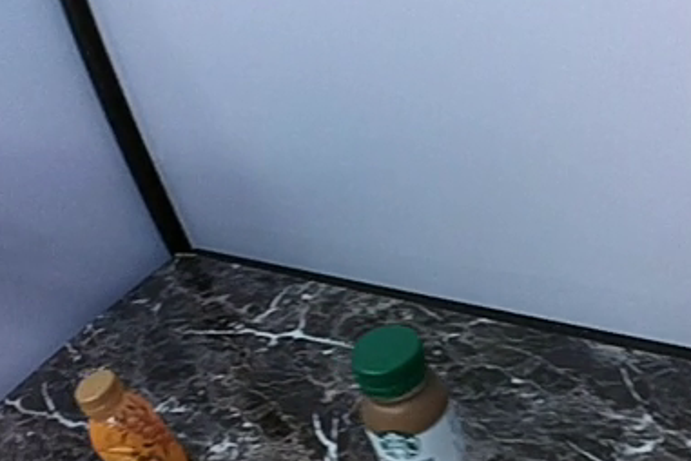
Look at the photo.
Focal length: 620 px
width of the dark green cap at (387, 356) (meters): 0.038
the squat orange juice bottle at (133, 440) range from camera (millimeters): 457
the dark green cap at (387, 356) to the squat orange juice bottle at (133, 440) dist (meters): 0.275
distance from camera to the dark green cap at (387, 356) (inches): 12.7
